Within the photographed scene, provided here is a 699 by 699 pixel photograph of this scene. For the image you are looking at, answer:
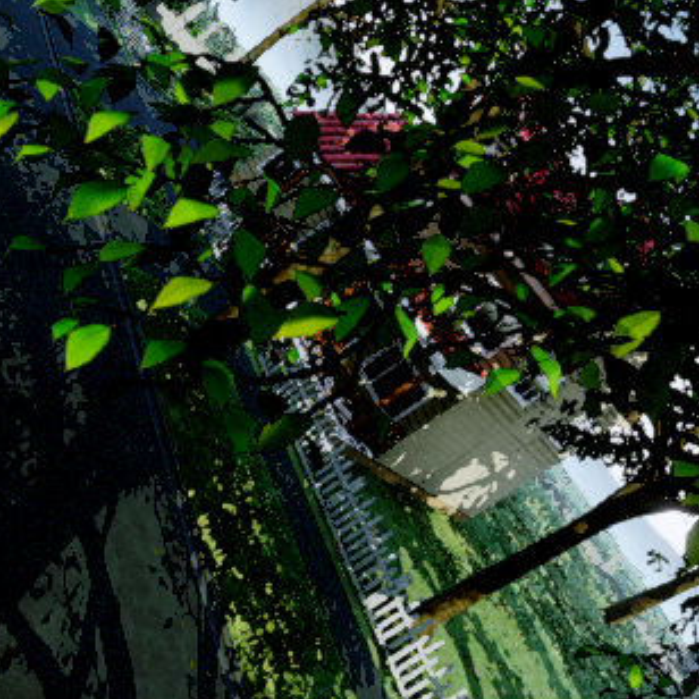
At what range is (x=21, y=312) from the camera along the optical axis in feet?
32.2

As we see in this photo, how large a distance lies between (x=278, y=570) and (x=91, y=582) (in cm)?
424

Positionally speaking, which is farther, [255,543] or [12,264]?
[255,543]

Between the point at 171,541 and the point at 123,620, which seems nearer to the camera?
the point at 123,620

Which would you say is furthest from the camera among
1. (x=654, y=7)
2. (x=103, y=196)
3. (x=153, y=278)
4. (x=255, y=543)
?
(x=153, y=278)

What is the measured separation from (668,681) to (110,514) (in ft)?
21.0

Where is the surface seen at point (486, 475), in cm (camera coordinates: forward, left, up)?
(2301, -416, -366)

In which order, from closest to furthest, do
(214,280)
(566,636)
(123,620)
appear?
(214,280), (123,620), (566,636)

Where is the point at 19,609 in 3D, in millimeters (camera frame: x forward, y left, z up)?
(7072, 3073, -2347)

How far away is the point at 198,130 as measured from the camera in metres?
2.00

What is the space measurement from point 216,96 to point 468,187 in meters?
0.78

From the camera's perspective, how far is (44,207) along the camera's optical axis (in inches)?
480

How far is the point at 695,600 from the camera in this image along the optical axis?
19.8ft

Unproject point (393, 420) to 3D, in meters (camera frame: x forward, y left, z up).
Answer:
(18.03, -1.05, -1.60)

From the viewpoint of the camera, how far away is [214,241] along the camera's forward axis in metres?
19.1

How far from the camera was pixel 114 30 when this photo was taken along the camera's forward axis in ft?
82.5

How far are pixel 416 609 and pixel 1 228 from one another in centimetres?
1025

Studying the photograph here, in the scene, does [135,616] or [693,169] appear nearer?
[693,169]

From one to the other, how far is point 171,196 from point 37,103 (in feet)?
15.2

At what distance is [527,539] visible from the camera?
3653 centimetres

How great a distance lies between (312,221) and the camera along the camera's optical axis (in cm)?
2268

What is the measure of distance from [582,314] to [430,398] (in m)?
16.7

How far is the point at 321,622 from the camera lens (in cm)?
1218
